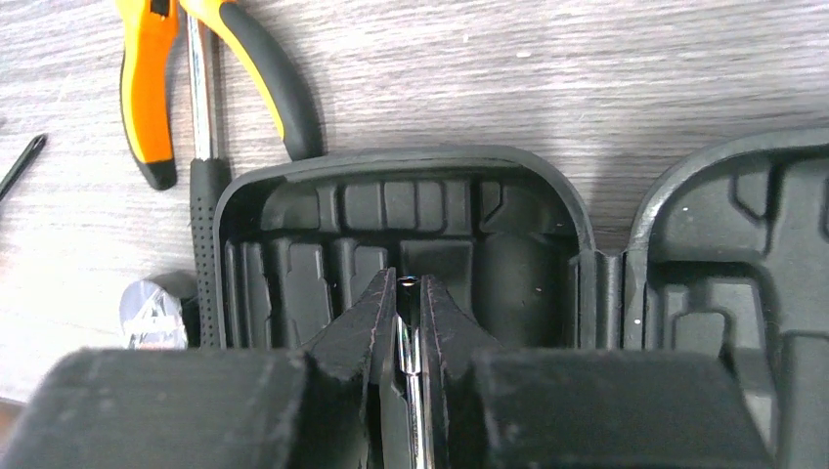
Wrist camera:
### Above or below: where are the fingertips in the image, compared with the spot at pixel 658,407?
above

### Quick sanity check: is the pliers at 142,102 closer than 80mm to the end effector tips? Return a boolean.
false

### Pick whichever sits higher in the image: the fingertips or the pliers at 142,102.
the pliers at 142,102

